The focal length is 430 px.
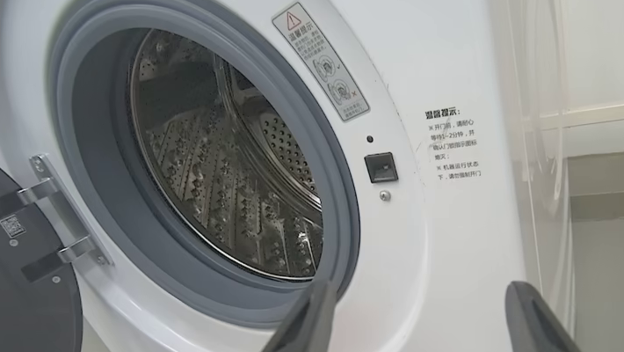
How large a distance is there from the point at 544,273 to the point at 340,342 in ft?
0.667

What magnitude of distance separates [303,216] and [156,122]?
26.0 cm

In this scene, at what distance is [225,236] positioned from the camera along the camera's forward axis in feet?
2.125

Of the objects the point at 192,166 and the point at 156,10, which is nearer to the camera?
the point at 156,10

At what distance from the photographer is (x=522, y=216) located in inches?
9.78

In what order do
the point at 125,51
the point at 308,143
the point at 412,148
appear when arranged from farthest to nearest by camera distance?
the point at 125,51 > the point at 308,143 > the point at 412,148

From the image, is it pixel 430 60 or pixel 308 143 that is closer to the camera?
pixel 430 60

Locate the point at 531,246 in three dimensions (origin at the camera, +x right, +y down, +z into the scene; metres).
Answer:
(0.144, 0.046, 0.261)

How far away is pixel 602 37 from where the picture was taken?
0.782 meters

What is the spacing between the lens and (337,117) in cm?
30.1

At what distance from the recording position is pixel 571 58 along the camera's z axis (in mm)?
825

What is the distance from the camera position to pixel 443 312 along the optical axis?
30.1 cm

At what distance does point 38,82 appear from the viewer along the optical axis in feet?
1.466

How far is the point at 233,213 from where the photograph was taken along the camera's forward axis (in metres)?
0.691

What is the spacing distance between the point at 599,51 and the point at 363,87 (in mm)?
774

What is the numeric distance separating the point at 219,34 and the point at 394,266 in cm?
20.6

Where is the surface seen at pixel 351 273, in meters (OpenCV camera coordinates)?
(0.032, 0.082, 0.360)

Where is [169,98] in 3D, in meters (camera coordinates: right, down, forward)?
(-0.184, -0.101, 0.633)

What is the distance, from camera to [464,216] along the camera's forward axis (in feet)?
0.854

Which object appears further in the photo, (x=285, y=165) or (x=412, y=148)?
(x=285, y=165)

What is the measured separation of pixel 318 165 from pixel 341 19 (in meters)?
0.101

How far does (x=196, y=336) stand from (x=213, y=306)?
0.211 feet

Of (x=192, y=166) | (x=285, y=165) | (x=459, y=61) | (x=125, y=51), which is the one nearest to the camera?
(x=459, y=61)
